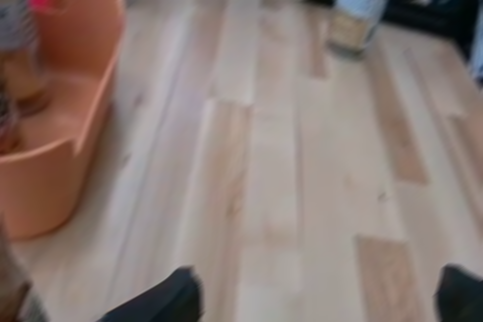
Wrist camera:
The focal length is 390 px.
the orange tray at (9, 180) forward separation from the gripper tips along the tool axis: 8.7 cm
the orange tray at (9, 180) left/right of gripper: left
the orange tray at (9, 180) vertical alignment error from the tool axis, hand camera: up 0.9 cm
